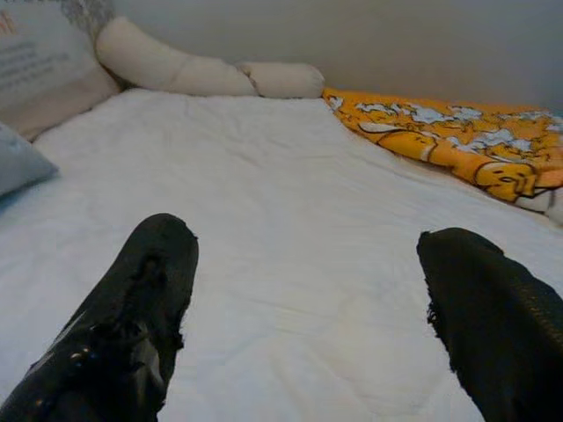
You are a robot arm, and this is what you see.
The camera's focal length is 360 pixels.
> If you stretched a string from the surface at (361, 396) straight to the surface at (268, 115), how long would it be, in centimetres? Tell me briefly.
Best guess: 83.0 cm.
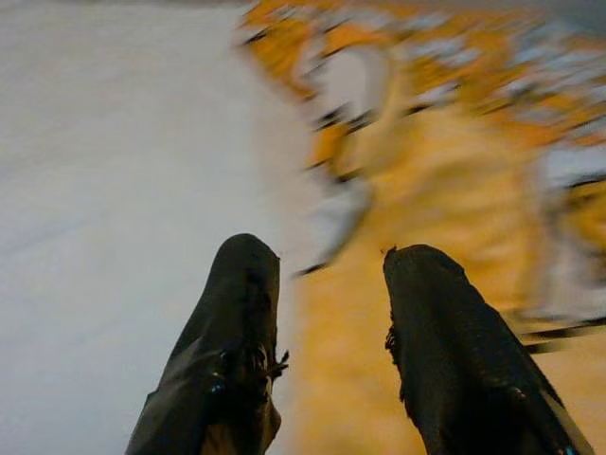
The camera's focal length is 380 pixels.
> If you stretched a string from the surface at (188, 232) straight to the surface at (110, 341), how long would it be, in centimetres? Tell me briefly.
Best guess: 11.5 cm.
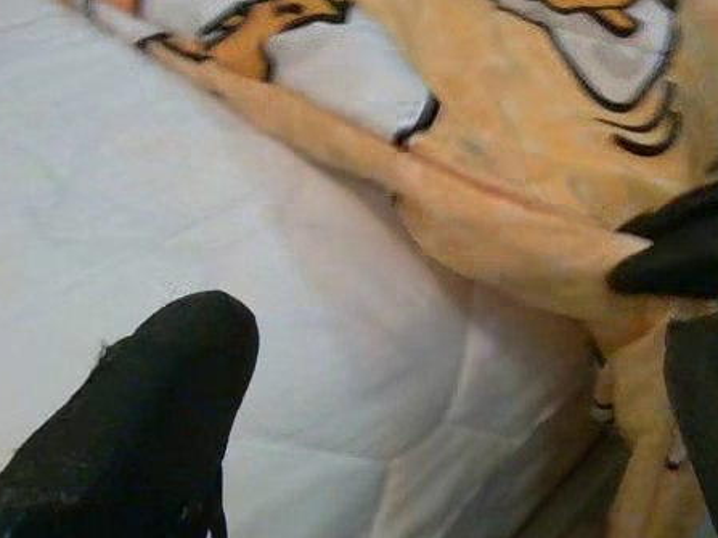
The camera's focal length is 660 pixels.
> If you stretched a string from the surface at (439, 342) straight to the surface at (412, 421), how long would it be, in centimetres? Tell me briefly.
Best guess: 3.8 cm.
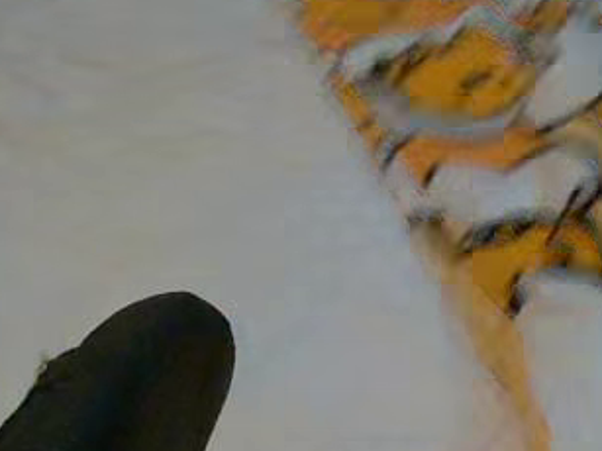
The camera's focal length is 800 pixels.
> If you stretched a string from the surface at (24, 85) straight to the surface at (8, 204), how long would it be, in centimetres? Tell me briefly.
Best guess: 22.7 cm.
